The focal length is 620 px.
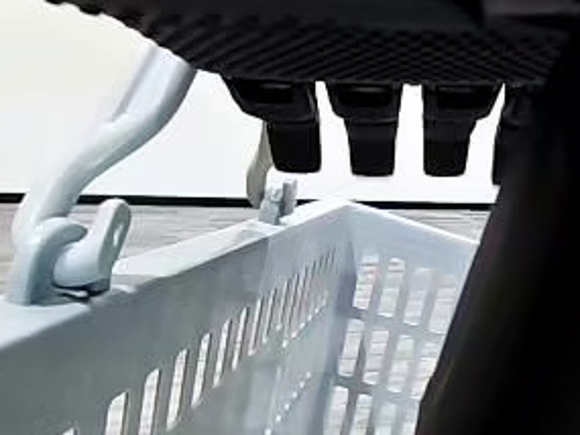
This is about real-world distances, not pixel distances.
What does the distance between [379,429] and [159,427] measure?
0.210 metres

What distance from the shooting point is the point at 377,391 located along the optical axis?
355 millimetres

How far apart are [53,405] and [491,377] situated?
0.089 metres

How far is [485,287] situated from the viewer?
0.065m

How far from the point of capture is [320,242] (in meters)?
0.288

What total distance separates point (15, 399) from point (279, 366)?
0.544 ft

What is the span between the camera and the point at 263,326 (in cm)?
23.5

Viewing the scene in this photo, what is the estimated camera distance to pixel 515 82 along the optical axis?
81 mm

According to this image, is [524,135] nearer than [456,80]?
Yes

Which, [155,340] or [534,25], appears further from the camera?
[155,340]

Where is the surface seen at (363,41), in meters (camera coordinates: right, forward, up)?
(0.009, 0.074, 0.021)

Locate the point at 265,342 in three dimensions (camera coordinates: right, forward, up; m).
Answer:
(-0.008, 0.242, -0.048)

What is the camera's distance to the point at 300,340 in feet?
0.954

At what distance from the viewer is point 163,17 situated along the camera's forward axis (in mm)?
74

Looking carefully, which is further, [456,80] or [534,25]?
[456,80]

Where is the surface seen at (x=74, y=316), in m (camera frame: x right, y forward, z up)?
(-0.039, 0.128, -0.019)

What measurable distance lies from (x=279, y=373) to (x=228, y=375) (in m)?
0.057

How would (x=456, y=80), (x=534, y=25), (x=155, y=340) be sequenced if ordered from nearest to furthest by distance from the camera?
1. (x=534, y=25)
2. (x=456, y=80)
3. (x=155, y=340)

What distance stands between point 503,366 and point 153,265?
11.8cm

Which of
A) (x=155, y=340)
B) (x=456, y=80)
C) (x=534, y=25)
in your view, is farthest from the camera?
(x=155, y=340)

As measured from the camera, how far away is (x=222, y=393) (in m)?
0.216

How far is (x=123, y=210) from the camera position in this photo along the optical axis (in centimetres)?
14.7

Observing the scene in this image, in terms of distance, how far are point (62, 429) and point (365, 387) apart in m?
0.251
